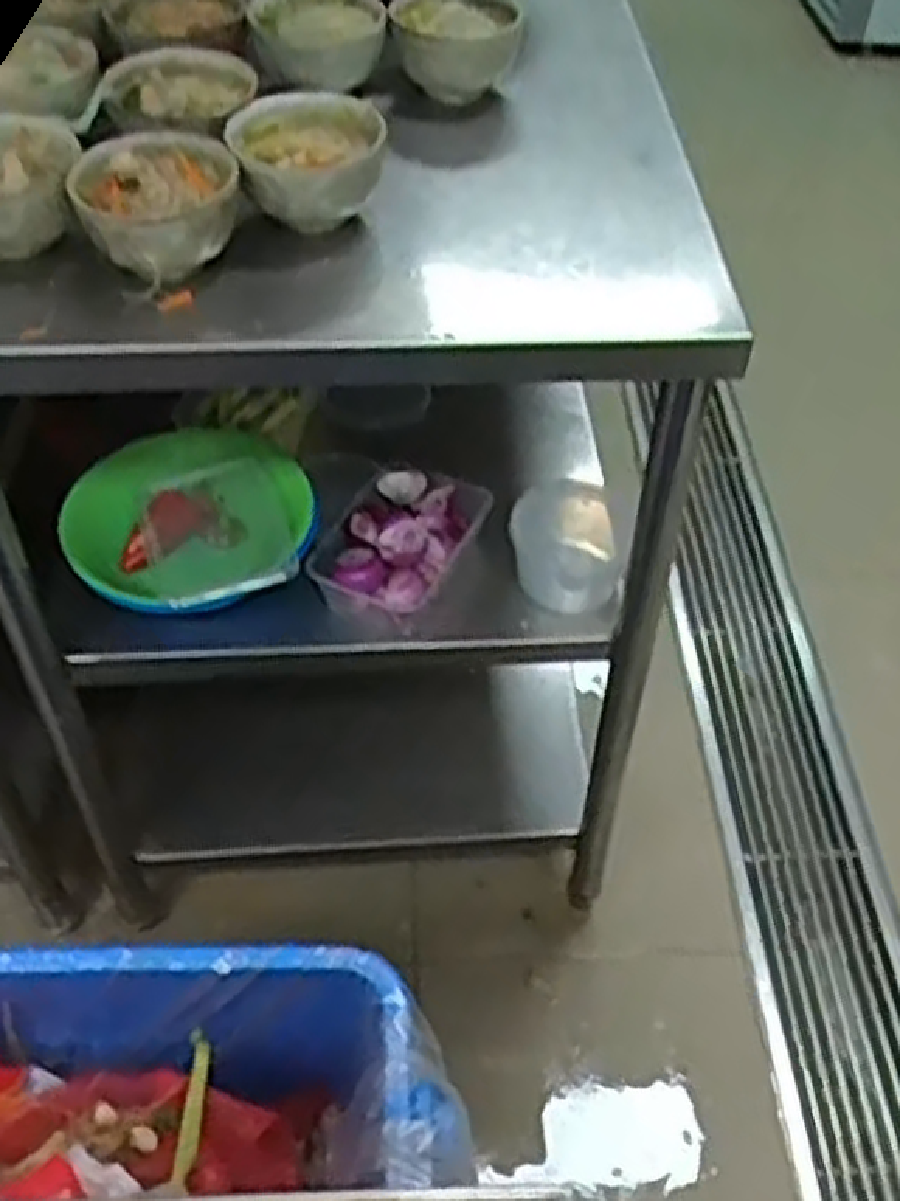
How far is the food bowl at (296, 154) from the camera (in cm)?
87.6
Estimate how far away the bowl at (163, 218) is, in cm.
82.8
